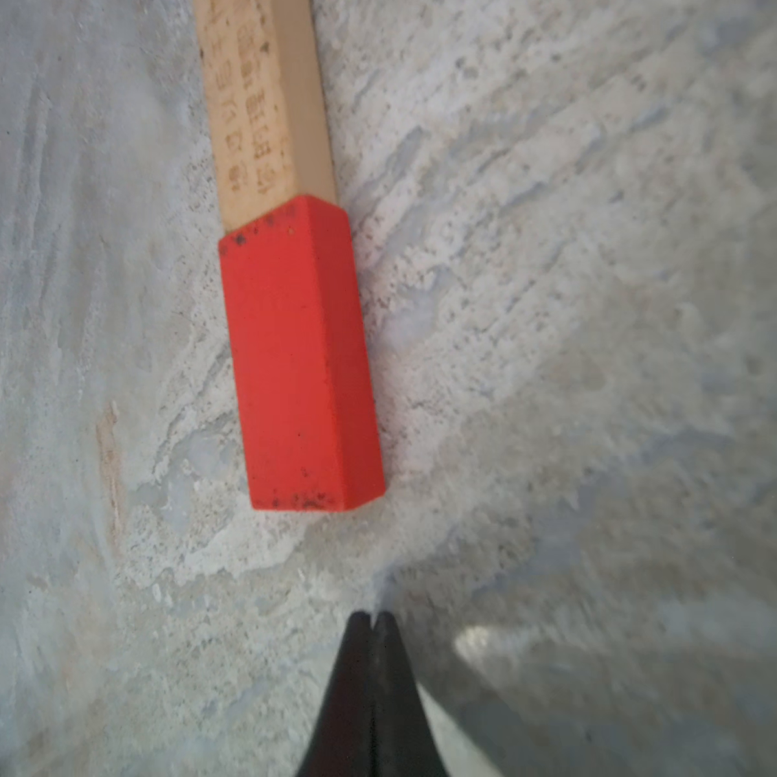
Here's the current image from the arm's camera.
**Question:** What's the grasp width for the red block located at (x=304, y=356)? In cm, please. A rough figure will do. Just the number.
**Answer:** 3

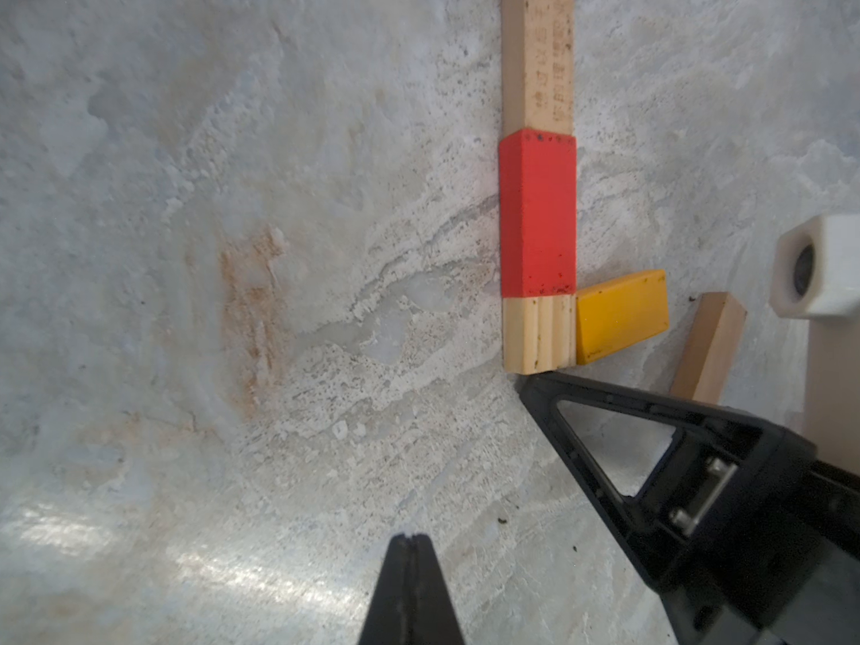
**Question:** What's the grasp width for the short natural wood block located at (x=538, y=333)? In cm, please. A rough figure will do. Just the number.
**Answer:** 3

